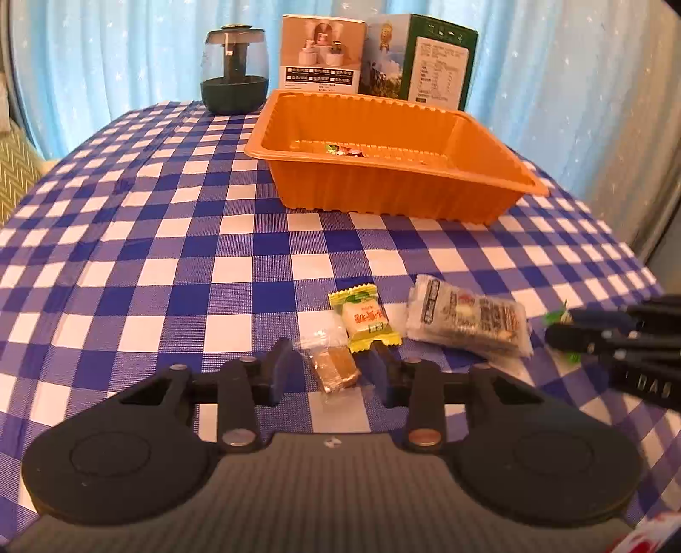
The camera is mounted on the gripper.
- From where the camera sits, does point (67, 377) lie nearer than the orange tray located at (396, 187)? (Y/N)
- Y.
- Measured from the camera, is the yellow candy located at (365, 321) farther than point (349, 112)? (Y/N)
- N.
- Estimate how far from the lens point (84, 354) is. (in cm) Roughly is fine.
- It's roughly 15 cm from the lens.
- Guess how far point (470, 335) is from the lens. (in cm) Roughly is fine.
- It's 17 cm away.
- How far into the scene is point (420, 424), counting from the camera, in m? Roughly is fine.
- Maybe 0.06 m.
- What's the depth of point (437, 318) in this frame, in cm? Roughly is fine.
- Looks like 18 cm.
